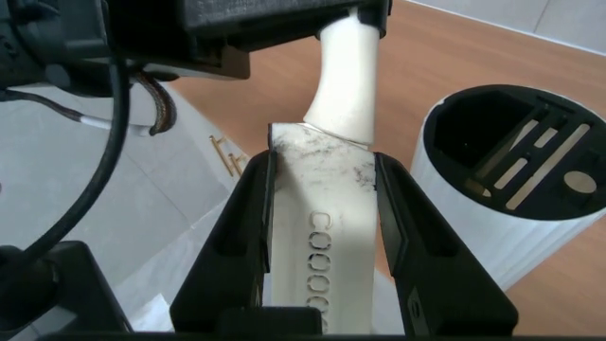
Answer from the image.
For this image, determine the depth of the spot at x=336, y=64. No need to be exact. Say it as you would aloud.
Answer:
Thirteen centimetres
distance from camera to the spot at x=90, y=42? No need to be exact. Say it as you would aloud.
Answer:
Eleven centimetres
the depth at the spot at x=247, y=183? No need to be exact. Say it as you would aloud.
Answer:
Eleven centimetres
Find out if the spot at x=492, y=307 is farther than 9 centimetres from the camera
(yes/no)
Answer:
No
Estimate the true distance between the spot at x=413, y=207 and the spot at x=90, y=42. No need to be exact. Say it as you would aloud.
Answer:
Twelve centimetres
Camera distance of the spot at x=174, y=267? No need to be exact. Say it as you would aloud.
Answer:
One hundred thirty-eight centimetres
